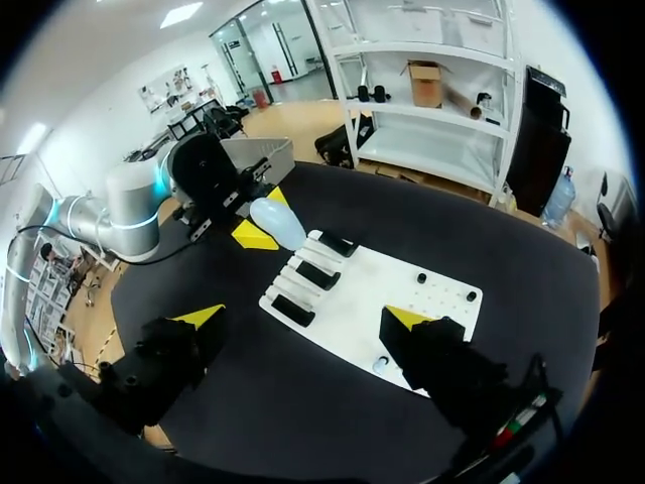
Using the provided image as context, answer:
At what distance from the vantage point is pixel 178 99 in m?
2.902

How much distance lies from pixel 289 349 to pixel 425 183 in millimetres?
1480

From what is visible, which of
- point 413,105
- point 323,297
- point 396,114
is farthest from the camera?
point 396,114

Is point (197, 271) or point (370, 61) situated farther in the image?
point (370, 61)

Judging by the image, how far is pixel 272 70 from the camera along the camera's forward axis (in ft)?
10.383

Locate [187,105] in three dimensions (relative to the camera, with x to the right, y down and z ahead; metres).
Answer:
(-2.347, -2.497, 3.040)

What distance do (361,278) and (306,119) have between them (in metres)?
2.942

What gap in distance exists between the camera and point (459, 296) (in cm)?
22.8

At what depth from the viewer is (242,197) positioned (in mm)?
237

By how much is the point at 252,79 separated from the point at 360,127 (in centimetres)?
314.1

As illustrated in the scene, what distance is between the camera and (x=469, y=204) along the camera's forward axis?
31.7 cm

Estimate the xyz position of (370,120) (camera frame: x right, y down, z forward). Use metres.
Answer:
(0.561, -1.069, 1.728)

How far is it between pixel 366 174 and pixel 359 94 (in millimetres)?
1118

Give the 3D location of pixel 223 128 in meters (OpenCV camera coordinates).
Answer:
(-1.040, -1.278, 2.178)

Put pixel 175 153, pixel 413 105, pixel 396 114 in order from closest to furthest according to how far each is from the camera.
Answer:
pixel 175 153 < pixel 413 105 < pixel 396 114

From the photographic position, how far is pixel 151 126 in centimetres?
273.0

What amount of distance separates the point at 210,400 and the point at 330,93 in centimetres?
397.4

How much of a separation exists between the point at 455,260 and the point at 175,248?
0.588 m

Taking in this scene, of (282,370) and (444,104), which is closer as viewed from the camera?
(282,370)

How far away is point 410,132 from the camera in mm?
1533

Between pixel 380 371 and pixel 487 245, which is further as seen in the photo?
pixel 487 245

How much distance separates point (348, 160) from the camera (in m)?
1.659

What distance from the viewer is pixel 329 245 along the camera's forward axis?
0.320 m
